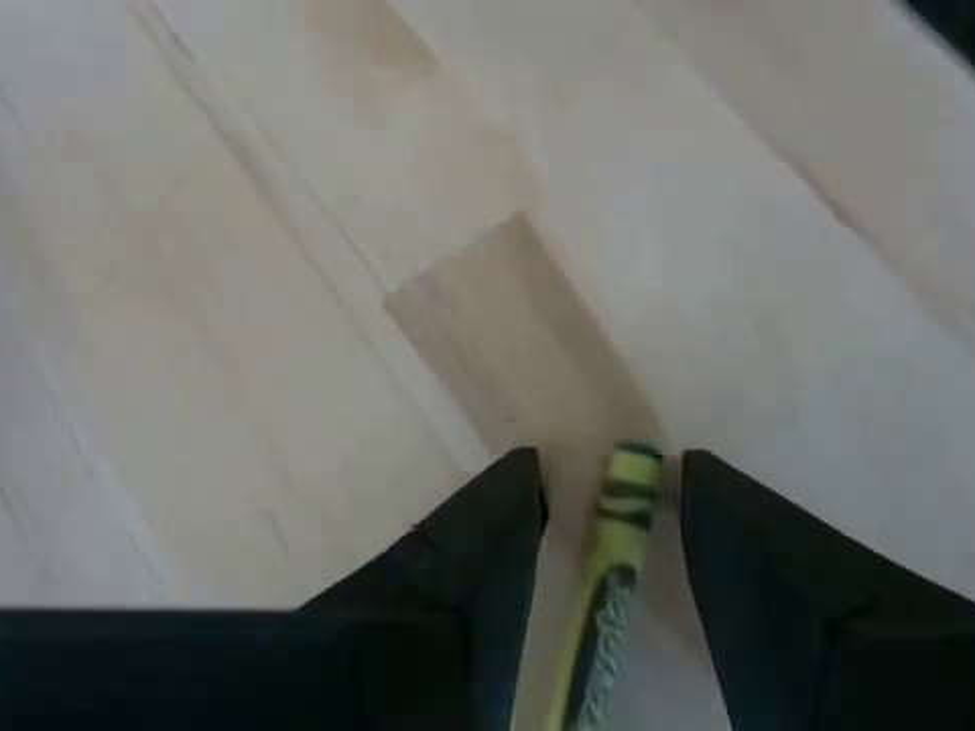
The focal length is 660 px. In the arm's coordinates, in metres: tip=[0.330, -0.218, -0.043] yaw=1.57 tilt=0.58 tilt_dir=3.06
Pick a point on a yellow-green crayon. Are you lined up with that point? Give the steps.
Yellow-green crayon: pixel (608, 589)
Going straight down, the gripper lands at: (614, 485)
Gap right in the image ≈ -0.003 m
Gap up in the image ≈ -0.016 m
Image right, in the arm's axes = (cos(yaw), sin(yaw)) = (cos(1.57), sin(1.57)) = (0.001, 1.000)
Image up, in the arm's axes = (-sin(yaw), cos(yaw)) = (-1.000, 0.001)
Move = gap right × image right + gap up × image up = -0.003 × (0.001, 1.000) + (-0.016) × (-1.000, 0.001) = (0.016, -0.003) m
Goal = tip + move = (0.330, -0.218) + (0.016, -0.003) = (0.346, -0.221) m
Length of the move = √(0.016² + (-0.003)²) = 0.016 m
Lined up (within 0.02 m)? 0.016 < 0.02, so yes
